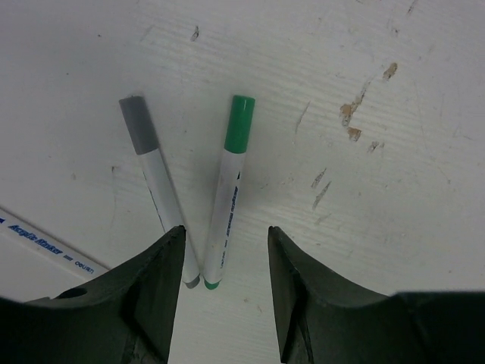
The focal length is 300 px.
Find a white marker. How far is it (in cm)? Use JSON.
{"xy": [243, 105], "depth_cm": 15.8}
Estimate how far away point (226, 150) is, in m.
0.170
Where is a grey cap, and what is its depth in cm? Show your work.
Pixel: (137, 117)
Edges: (130, 97), (148, 152)
Span in pixels = √((148 − 130)² + (152 − 97)²) = 58 px
Actual span ≈ 3.0 cm
Distance from the camera = focal length × actual span / span in pixels = 300 × 3.0 / 58 = 15.5 cm
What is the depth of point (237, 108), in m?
0.159
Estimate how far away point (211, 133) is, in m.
0.169
